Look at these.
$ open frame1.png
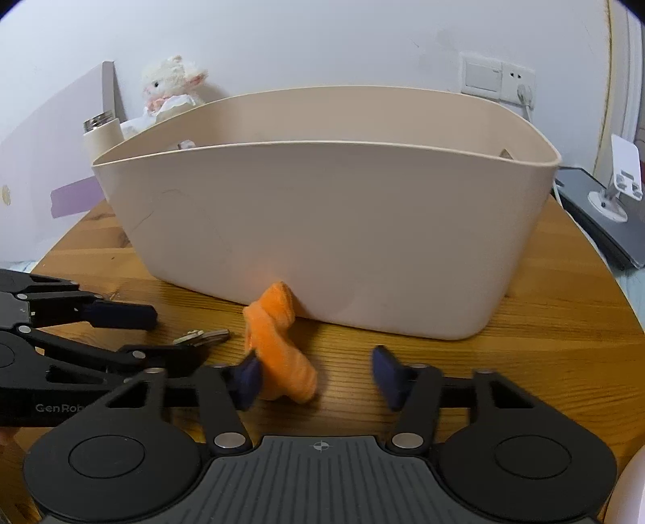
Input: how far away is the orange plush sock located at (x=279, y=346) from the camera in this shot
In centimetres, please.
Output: 13.3 cm.
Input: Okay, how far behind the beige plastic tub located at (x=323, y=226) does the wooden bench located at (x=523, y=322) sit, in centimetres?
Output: 4.9 cm.
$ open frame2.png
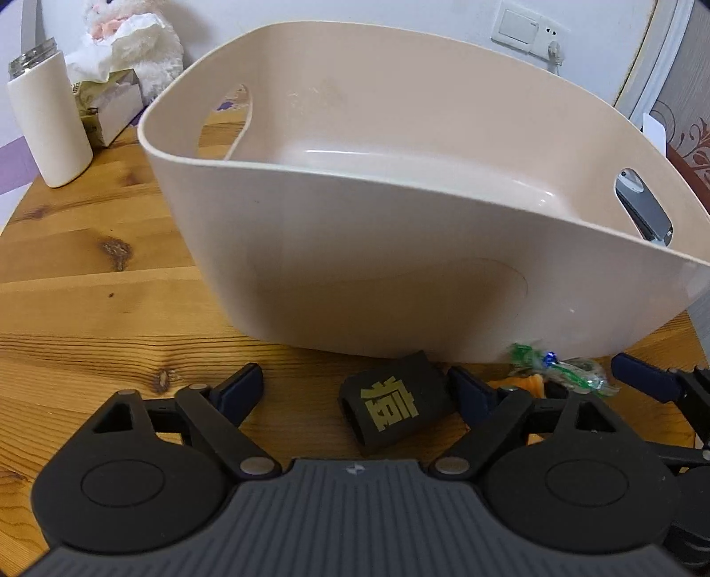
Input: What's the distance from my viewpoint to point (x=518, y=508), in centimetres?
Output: 4.3 cm.
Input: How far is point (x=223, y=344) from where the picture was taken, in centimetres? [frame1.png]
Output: 18.6 cm.
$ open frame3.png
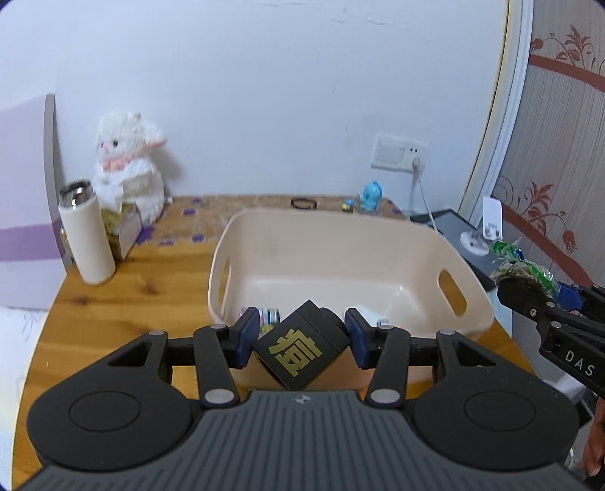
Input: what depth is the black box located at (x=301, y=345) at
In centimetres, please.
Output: 12.3 cm.
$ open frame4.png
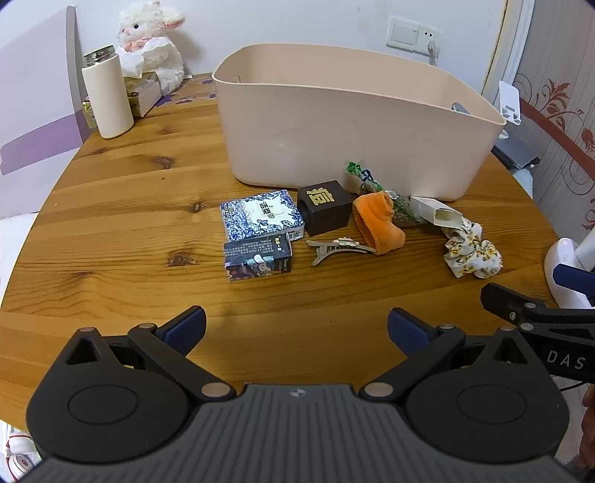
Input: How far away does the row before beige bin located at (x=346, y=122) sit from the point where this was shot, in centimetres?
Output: 20.8 cm.
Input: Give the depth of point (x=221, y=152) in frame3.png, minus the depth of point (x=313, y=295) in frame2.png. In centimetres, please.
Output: 48.0 cm.
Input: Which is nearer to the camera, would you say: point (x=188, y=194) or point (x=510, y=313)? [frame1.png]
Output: Point (x=188, y=194).
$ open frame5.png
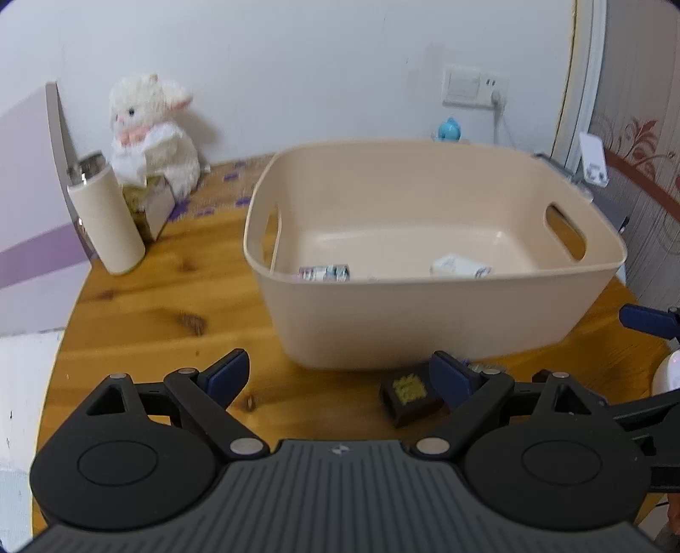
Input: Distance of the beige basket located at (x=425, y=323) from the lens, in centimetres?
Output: 19.1 cm.
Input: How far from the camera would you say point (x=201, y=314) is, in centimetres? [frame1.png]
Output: 20.8 cm.
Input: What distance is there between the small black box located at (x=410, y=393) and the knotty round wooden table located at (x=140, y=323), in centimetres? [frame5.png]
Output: 27.9 cm.
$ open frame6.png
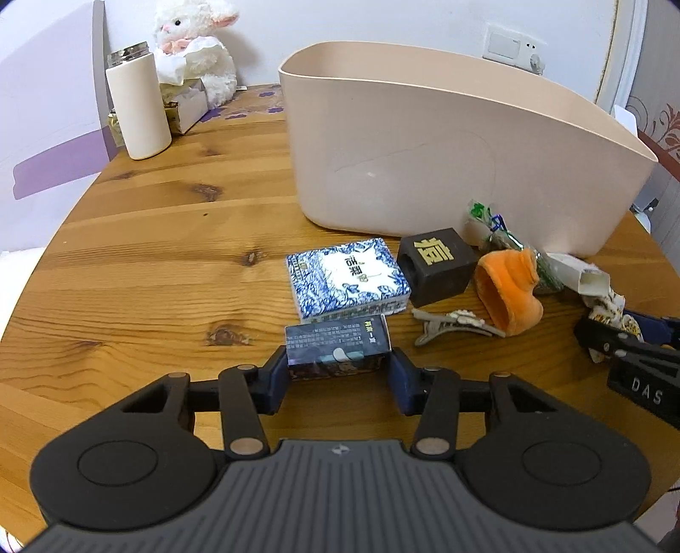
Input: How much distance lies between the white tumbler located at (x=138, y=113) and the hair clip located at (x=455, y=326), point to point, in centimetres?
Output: 40.4 cm.
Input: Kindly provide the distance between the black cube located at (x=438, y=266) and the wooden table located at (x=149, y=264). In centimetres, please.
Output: 20.8 cm.
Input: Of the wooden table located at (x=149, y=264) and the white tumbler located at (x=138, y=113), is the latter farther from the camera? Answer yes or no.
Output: Yes.
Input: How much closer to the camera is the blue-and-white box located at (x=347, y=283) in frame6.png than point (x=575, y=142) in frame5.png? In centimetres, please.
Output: 48.0 cm.
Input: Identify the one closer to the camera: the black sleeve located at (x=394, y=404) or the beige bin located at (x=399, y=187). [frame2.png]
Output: The beige bin.
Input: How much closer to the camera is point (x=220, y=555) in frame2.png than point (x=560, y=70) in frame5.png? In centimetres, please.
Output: 50.2 cm.
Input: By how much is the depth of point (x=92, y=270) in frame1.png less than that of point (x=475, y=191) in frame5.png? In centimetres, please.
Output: 7.1 cm.
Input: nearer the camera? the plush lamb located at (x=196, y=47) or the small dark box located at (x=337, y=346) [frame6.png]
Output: The small dark box.
